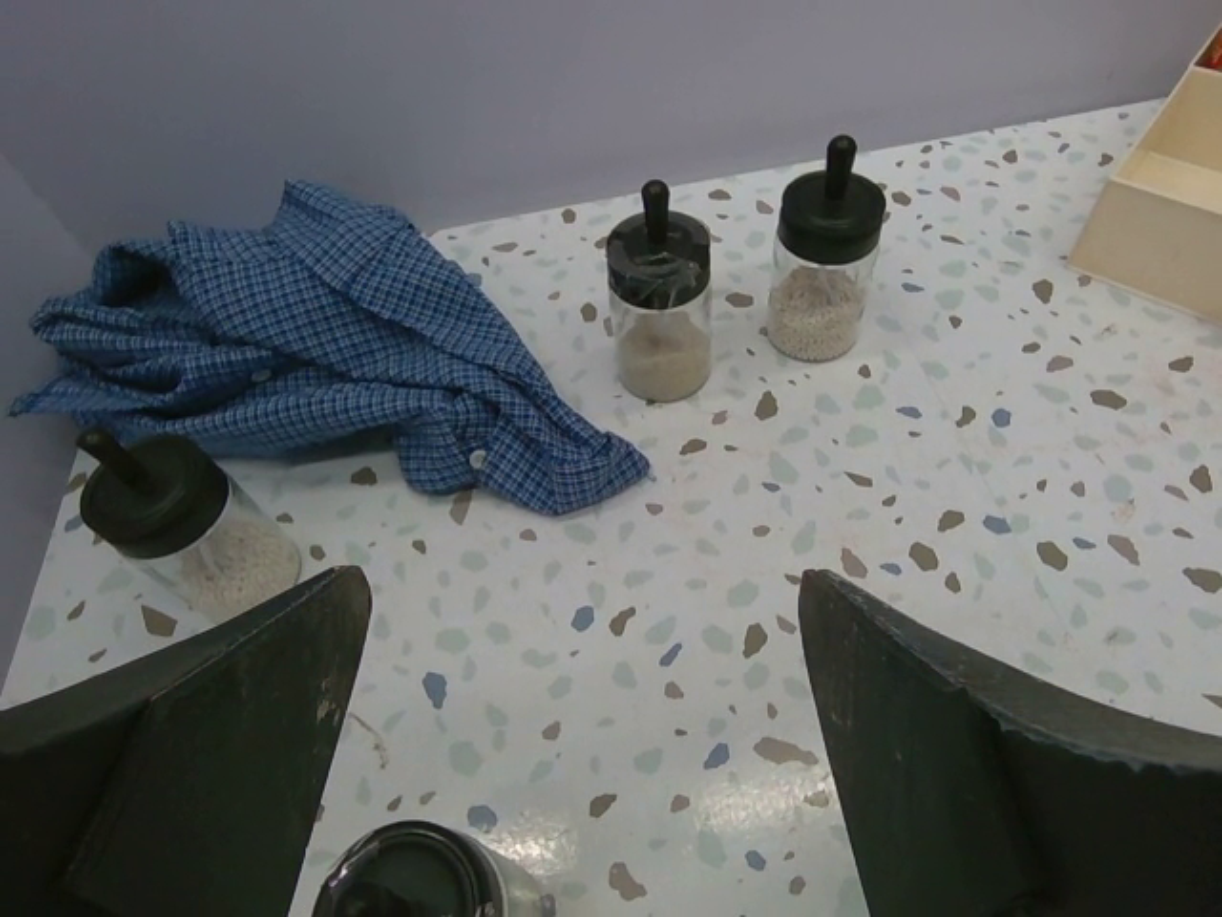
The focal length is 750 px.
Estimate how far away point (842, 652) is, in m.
0.122
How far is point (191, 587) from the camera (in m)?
0.398
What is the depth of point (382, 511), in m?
0.475
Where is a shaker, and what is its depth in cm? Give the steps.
Pixel: (159, 497)
Opposite edges: (138, 567), (222, 470)
Size in the image = √((222 − 138)² + (567 − 470)²) = 128 px
Real size ≈ 6.2 cm
Distance = focal length × real size / size in the image = 750 × 6.2 / 128 = 36.3 cm
